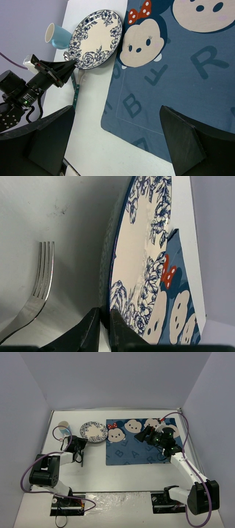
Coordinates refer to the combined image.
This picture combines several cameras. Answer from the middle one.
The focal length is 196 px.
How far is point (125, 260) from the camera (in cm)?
19.6
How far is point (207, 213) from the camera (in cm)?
45.9
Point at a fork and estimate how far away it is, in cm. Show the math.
Pixel: (39, 287)
Edge pixels: (12, 334), (54, 248)
Apparent size = √((54 − 12)² + (334 − 248)²) = 96 px
Physical size ≈ 7.6 cm
Distance = focal length × physical size ÷ apparent size = 196 × 7.6 ÷ 96 = 15.5 cm
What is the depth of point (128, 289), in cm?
21.1
